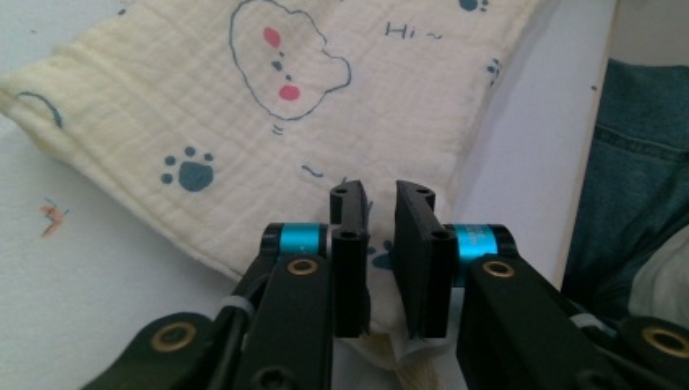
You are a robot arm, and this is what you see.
### Give an estimate of the distance between the surface at 418,106 and the surface at 541,156. (in centimetres)
5.4

### Determine whether the surface at 416,212 is positioned farther from the camera than the surface at 462,174.
no

### Which is the more distant of the surface at 488,220 and the surface at 418,106?
surface at 418,106

### Find the depth of the surface at 541,156. (in centimetres)
14.3

### Let me know the depth of the surface at 545,30. (in centimetres)
18.8

### How far is the surface at 298,130 from the surface at 545,30 (centimetres)?
15.3

### The surface at 298,130 — depth (centimetres)?
12.7

